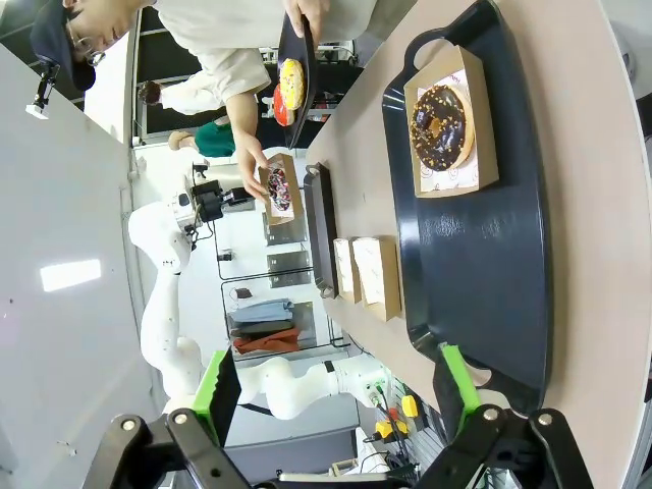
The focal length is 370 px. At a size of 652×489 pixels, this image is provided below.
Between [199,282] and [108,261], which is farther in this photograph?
[199,282]

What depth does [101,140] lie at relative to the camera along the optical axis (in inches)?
128.80

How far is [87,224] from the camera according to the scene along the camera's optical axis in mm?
2898

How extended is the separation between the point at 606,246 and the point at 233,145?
297.7 cm

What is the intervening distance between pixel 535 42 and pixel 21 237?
2.708 m

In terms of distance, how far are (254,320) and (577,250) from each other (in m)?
4.392

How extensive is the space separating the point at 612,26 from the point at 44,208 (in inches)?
119.76

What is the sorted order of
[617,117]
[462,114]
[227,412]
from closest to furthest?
[227,412], [617,117], [462,114]

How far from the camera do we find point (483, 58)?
12.39 inches

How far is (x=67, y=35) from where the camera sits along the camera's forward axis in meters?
0.456

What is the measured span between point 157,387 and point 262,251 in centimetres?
225.3

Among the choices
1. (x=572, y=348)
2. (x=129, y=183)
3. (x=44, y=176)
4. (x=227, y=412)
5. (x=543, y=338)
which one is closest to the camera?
(x=227, y=412)

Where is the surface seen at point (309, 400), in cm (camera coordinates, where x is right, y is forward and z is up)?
(-6.9, 110.1, -46.6)

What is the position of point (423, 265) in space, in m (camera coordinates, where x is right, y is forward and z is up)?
(0.132, 0.518, -0.018)

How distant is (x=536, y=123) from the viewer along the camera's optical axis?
272 millimetres

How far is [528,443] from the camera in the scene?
3.21 inches

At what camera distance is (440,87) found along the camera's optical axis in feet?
1.139

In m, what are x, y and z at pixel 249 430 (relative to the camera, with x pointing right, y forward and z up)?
(-1.029, 4.203, -2.227)

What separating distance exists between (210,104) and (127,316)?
2.647 meters

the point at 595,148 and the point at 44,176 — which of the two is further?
the point at 44,176

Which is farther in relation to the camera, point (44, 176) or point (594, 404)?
point (44, 176)

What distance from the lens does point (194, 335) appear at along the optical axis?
4.375 metres

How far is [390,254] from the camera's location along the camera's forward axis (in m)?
0.614
